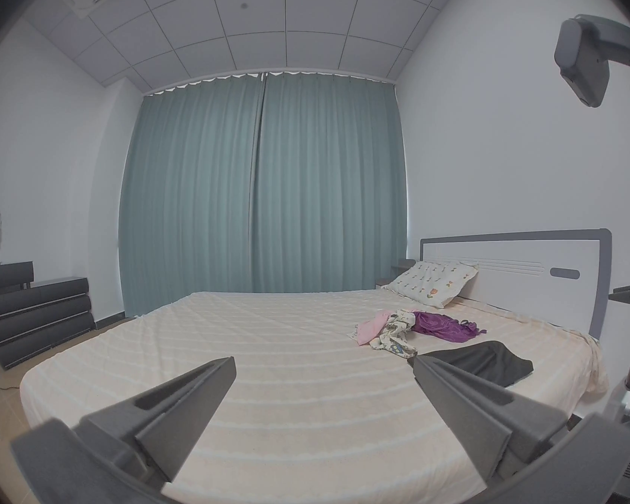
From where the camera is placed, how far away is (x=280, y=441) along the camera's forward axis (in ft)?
0.854

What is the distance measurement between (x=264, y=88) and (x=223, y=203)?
4.714ft

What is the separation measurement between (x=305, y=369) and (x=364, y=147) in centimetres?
215.5

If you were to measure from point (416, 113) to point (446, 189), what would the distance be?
0.995 meters

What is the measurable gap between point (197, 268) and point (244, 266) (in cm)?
52.2

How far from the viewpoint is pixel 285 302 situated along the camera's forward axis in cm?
129.0

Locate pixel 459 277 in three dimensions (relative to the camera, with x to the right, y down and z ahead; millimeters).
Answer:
(910, 148, 1044)

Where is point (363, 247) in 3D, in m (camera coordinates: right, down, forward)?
(0.503, -0.054, 1.986)

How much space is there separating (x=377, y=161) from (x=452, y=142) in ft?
2.847

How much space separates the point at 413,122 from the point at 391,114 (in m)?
0.400

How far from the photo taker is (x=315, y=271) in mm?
1932

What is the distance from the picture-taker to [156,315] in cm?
86.4

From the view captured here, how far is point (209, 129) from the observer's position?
1.817 metres

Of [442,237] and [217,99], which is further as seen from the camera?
[217,99]

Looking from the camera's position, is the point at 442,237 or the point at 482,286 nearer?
the point at 482,286

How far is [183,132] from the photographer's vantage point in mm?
1790

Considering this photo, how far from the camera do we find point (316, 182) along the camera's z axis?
192.5 centimetres

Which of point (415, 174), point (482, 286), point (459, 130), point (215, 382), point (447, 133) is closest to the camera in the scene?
point (215, 382)

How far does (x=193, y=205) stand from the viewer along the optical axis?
1.821 metres

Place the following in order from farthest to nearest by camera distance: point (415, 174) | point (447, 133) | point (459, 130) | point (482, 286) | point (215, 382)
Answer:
point (415, 174) → point (447, 133) → point (459, 130) → point (482, 286) → point (215, 382)

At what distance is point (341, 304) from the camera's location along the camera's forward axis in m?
1.217

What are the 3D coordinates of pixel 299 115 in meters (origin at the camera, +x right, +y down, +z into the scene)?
(-0.184, -1.502, 1.901)

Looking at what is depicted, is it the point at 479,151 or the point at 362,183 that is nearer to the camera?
the point at 479,151
